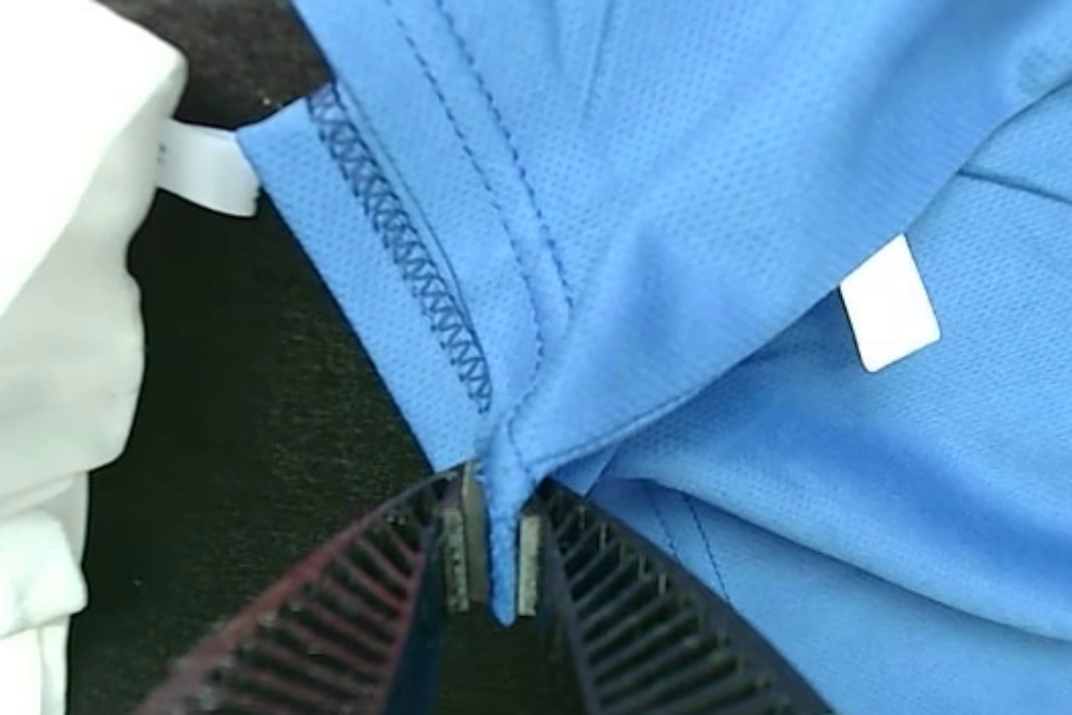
1. How wide must the gripper open to fit around the small white label at (888,303)? Tell me briefly.
13 mm, roughly.
